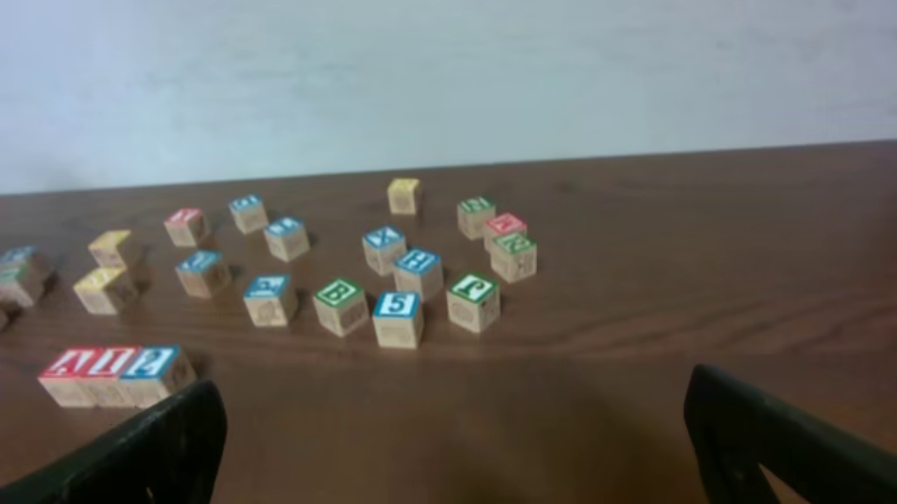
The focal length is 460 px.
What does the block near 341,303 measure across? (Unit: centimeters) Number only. 4.1
